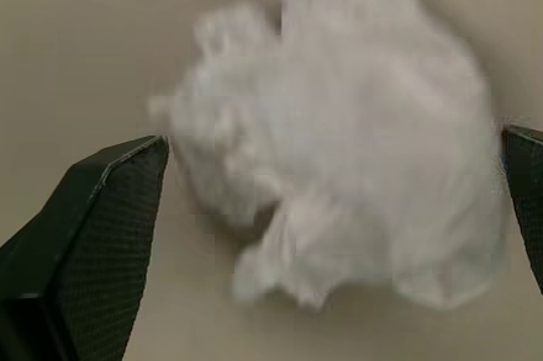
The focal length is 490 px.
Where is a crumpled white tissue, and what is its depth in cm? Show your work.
Position in the image: (351, 134)
Opposite edges: (279, 18), (415, 302)
Size in the image = √((415 - 279)² + (302 - 18)²) = 315 px
Actual size ≈ 6.8 cm
Distance from the camera = focal length · actual size / size in the image = 490 · 6.8 / 315 = 10.6 cm
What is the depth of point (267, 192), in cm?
10.1
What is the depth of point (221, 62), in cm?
11.2
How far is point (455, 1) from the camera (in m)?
0.11
